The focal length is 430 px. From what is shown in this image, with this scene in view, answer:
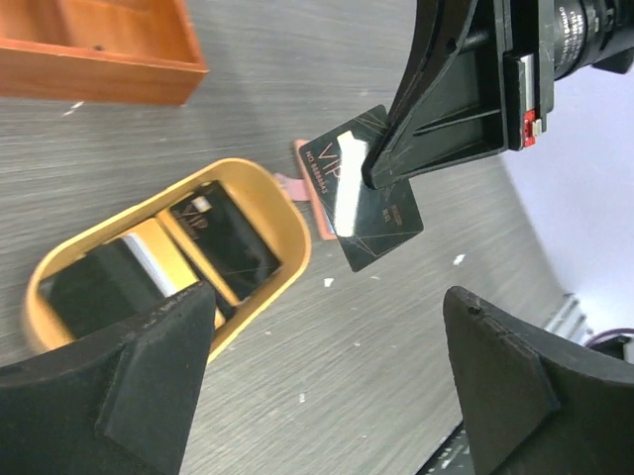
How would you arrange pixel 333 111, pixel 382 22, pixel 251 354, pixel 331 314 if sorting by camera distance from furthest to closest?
pixel 382 22 > pixel 333 111 > pixel 331 314 > pixel 251 354

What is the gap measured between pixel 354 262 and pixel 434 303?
0.268 m

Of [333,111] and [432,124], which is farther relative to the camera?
[333,111]

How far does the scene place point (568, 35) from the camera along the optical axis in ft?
0.720

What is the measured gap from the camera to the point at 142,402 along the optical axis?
0.309ft

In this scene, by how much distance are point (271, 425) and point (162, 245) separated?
0.151 meters

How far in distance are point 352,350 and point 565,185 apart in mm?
549

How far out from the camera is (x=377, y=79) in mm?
575

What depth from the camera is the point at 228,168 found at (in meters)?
0.329

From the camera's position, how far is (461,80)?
22.6 cm

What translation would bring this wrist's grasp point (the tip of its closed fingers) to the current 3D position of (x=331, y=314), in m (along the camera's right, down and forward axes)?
(0.009, 0.050, 0.235)

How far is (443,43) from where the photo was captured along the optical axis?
0.216 m

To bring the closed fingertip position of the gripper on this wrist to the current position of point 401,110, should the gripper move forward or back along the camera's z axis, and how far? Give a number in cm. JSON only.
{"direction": "forward", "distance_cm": 7.9}

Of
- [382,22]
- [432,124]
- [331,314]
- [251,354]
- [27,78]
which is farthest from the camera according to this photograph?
[382,22]

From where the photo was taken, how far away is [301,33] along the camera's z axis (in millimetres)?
501

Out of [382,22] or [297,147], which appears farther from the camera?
[382,22]

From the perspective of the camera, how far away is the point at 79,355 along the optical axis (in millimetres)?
84

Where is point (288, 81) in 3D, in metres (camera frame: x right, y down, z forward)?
(-0.030, -0.165, 0.456)

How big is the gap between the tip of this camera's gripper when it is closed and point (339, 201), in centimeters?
9.5

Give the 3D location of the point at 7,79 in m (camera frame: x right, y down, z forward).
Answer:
(-0.186, -0.095, 0.263)

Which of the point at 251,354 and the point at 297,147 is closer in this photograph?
the point at 251,354

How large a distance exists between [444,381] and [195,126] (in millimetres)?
354

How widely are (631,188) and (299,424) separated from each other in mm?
647

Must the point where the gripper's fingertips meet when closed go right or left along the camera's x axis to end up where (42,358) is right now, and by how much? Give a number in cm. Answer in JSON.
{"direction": "left", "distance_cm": 5.7}

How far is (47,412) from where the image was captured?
64 millimetres

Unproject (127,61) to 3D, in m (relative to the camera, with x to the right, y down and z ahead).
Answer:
(-0.125, -0.116, 0.286)

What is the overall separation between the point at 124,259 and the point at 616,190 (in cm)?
73.0
